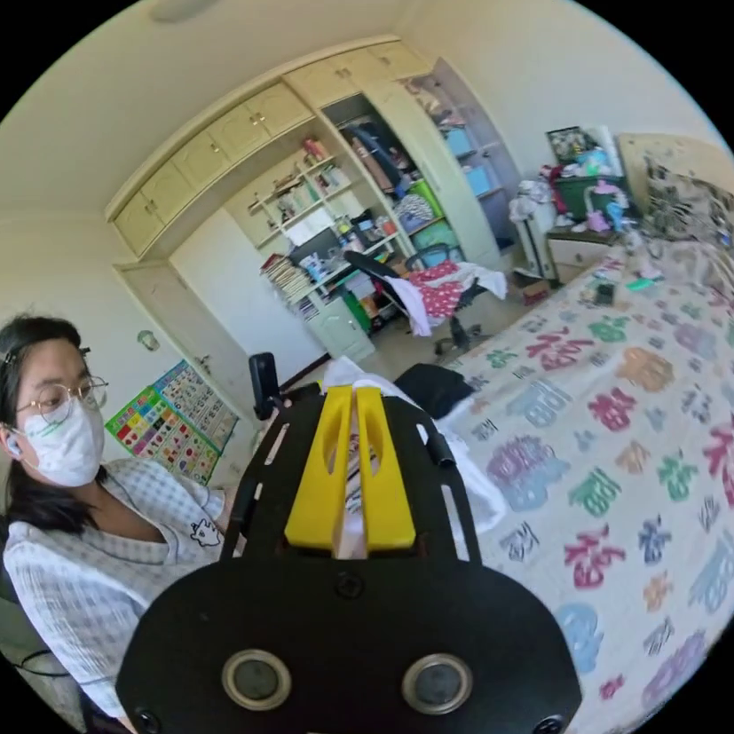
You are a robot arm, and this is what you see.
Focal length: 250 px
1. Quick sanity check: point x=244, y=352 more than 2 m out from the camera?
yes
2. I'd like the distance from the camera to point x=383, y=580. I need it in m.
0.04 m
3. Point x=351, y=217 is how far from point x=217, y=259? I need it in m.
1.48 m
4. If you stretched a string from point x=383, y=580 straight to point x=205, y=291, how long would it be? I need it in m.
3.08 m
